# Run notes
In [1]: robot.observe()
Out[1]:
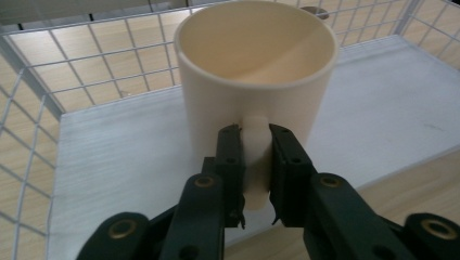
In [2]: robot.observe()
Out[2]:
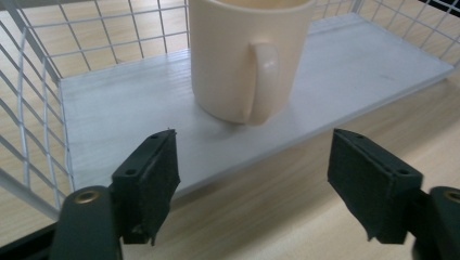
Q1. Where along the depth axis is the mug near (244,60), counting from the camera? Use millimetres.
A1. The depth is 141 millimetres.

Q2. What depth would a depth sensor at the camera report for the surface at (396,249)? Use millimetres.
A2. About 152 millimetres from the camera.

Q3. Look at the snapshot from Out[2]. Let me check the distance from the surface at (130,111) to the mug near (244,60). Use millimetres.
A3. Somewhere around 108 millimetres.

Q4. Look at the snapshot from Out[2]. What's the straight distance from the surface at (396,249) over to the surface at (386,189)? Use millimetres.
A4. Estimated: 121 millimetres.

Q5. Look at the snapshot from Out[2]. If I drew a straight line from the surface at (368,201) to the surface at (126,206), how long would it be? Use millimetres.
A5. I get 75 millimetres.

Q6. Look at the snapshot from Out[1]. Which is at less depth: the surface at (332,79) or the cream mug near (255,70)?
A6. The cream mug near (255,70), by the look of it.

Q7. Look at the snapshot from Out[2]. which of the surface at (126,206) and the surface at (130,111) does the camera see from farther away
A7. Farther: the surface at (130,111)

